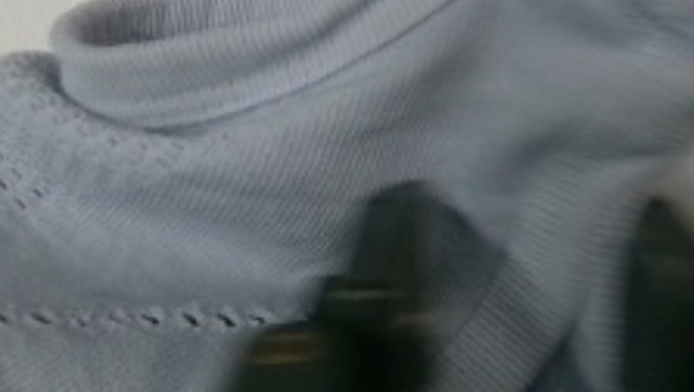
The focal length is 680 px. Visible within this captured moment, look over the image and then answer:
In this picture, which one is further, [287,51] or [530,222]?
[287,51]

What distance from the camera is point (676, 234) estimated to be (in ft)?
0.271

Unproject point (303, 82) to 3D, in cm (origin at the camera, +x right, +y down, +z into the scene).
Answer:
(-0.7, -1.9, 11.7)

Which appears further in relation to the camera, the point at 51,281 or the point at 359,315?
the point at 51,281

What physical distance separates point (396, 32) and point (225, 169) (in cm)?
3.5

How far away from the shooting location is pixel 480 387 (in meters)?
0.088

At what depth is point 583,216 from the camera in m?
0.089

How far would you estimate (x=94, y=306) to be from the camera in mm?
109

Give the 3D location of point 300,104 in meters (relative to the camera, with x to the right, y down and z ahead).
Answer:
(-0.007, -0.015, 0.113)

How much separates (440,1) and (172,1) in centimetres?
5.3

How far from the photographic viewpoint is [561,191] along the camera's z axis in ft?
0.299

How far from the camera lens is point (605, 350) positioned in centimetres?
8.6

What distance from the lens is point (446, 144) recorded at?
0.341 ft

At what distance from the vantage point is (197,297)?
0.107 meters

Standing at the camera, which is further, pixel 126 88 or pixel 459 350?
pixel 126 88

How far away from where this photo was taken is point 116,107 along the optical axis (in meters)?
0.124

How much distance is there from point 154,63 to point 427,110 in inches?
1.95

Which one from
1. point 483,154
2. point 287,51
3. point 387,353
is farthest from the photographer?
point 287,51

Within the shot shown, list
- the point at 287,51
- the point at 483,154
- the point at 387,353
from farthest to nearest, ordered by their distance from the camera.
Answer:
the point at 287,51 → the point at 483,154 → the point at 387,353

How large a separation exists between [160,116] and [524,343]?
74 millimetres

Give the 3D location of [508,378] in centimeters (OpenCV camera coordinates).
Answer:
(2.2, 2.4, 8.8)

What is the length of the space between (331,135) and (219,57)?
0.029 m
